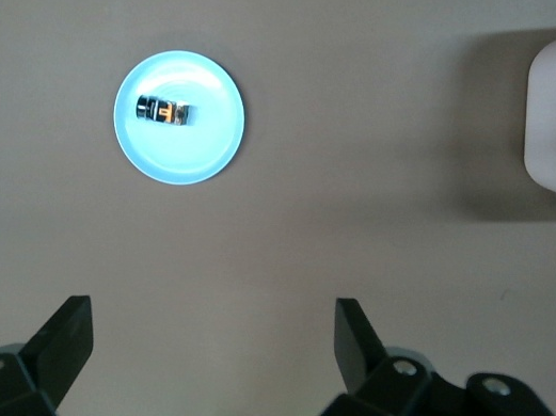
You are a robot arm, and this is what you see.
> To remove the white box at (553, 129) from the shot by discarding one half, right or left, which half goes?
right
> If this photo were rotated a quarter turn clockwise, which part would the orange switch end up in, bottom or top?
top
